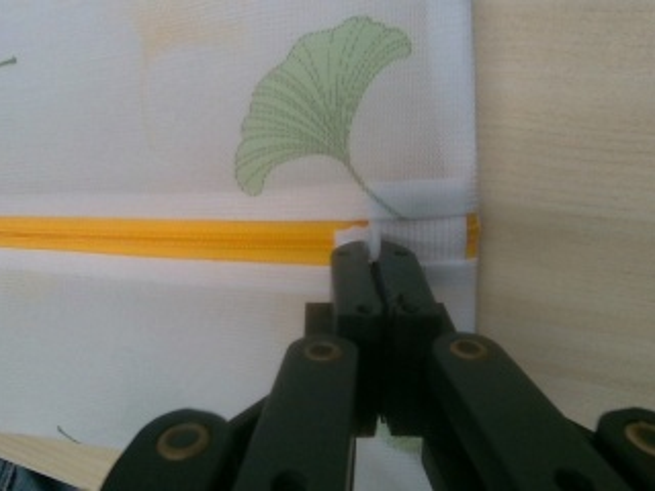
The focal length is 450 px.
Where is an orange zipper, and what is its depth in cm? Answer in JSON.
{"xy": [99, 236], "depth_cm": 15.8}
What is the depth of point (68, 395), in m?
0.177
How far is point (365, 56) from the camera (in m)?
0.117
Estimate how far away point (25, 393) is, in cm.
18.5
